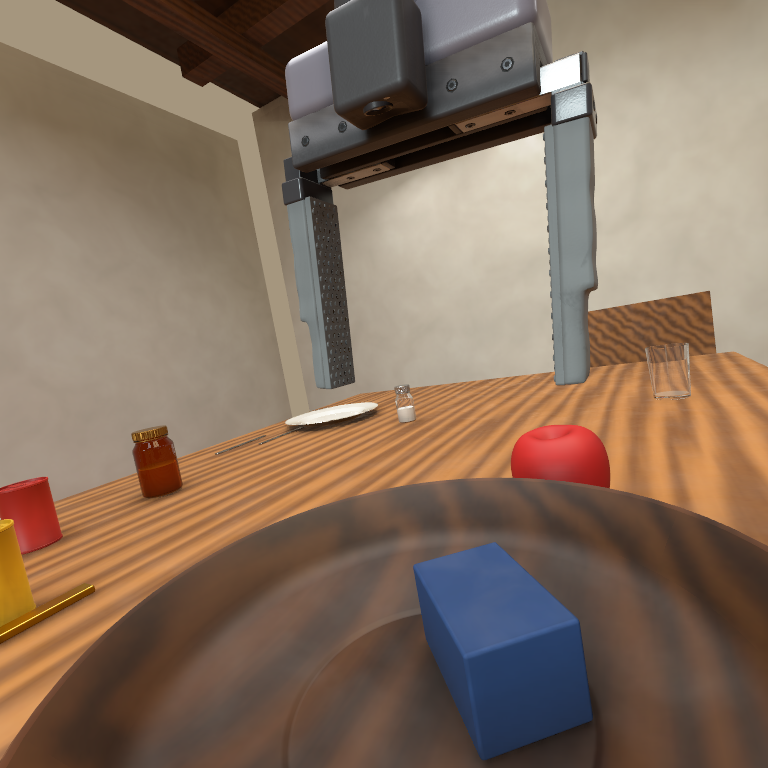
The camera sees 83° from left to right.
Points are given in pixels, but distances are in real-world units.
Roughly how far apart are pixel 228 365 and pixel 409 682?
12.788 feet

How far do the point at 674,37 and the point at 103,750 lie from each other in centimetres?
349.1

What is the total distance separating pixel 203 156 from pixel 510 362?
10.614 ft

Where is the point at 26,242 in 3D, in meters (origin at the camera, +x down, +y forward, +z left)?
(-0.863, 2.643, 2.179)

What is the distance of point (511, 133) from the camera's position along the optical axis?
0.190 meters

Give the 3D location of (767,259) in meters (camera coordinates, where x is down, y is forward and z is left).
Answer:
(-0.680, 2.366, -2.093)

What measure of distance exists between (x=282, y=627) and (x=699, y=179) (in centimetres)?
312.8

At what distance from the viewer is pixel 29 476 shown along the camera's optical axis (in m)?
2.533

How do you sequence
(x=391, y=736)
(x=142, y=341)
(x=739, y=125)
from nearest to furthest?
(x=391, y=736) → (x=739, y=125) → (x=142, y=341)

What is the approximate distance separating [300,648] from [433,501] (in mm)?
160

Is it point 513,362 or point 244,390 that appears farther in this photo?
point 244,390

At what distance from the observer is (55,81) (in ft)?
9.452

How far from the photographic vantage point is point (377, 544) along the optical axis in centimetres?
37.6

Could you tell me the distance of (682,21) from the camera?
2370 mm

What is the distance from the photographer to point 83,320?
2874 mm

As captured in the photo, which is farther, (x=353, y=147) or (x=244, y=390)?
(x=244, y=390)

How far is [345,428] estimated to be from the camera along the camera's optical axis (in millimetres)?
1121

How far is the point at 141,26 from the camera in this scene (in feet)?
8.963

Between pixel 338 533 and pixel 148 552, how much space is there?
297 mm

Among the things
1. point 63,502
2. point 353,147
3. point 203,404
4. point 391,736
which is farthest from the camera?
point 203,404

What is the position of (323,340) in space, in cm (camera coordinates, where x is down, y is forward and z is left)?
(-2.3, 22.6, 3.2)

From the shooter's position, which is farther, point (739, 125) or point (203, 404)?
point (203, 404)

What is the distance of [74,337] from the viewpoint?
2817 mm
